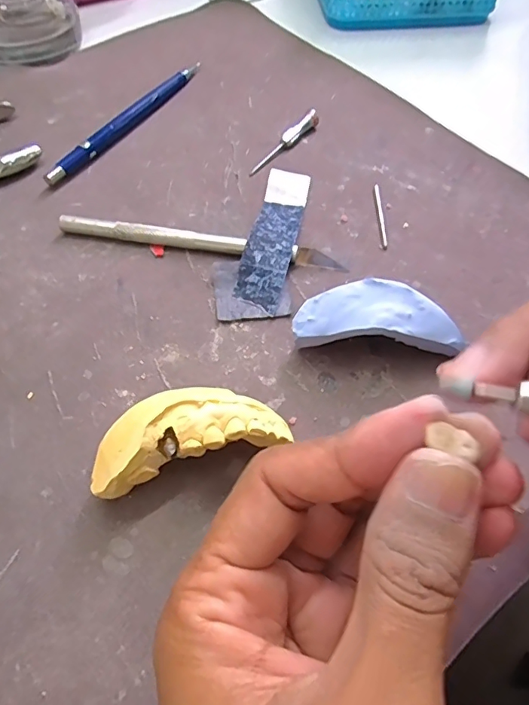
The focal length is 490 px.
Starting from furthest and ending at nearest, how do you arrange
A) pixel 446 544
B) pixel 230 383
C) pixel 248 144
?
pixel 248 144, pixel 230 383, pixel 446 544

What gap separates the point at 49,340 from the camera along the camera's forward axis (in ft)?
0.68

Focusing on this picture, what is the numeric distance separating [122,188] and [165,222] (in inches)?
1.46

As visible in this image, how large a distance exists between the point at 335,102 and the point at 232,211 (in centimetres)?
11.8

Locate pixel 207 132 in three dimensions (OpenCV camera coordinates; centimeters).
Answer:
(-3.4, -13.0, 29.0)

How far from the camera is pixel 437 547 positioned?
0.10 m

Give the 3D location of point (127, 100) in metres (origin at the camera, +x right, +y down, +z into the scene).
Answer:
(-0.084, -0.156, 0.303)

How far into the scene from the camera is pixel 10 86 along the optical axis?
1.021 feet

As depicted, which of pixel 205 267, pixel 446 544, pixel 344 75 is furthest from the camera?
pixel 344 75

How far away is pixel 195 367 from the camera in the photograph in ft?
0.66

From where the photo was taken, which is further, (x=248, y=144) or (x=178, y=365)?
(x=248, y=144)

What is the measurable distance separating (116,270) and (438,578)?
18.7 cm

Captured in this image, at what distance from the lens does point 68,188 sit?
260 mm

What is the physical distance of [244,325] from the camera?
0.698 feet

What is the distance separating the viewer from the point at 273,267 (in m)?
0.22

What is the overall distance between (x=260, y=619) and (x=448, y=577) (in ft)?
0.15

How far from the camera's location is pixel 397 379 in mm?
200

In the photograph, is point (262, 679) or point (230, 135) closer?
point (262, 679)

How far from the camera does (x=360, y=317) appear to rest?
0.19 metres

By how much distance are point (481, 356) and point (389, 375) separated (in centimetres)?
9.0

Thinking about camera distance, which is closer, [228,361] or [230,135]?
[228,361]

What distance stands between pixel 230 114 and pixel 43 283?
0.16 meters

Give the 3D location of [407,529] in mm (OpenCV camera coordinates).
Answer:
(29, 36, 100)
